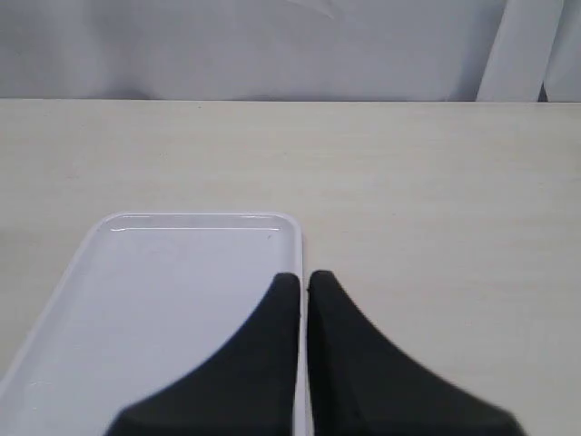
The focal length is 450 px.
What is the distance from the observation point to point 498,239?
0.43 metres

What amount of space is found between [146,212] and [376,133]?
0.33 meters

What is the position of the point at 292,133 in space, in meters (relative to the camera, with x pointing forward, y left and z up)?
(0.620, -0.004, 0.093)

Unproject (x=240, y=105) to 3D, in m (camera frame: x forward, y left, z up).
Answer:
(0.698, 0.077, 0.147)

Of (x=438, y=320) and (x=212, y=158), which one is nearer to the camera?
(x=438, y=320)

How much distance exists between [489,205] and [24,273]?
1.492 ft

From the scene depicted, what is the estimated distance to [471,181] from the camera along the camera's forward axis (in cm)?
51.9

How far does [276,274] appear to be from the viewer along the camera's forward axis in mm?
388

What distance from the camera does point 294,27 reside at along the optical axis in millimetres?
670

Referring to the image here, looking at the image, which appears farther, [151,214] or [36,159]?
[36,159]

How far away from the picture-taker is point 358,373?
6.9cm

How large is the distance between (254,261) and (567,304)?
0.859ft

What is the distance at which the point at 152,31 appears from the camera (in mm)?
673

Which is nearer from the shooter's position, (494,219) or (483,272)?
(483,272)

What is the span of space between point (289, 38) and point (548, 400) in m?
0.56

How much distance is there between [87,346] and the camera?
0.34m

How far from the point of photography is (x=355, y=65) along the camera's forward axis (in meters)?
0.70

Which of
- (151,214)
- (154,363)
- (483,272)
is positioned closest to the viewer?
(154,363)

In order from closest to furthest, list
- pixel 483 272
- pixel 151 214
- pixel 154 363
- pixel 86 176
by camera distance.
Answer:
pixel 154 363
pixel 483 272
pixel 151 214
pixel 86 176

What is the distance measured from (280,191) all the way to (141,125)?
262 mm

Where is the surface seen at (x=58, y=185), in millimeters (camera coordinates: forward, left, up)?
(511, 262, 16)

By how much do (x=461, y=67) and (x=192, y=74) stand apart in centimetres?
41.9

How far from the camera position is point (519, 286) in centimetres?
38.2
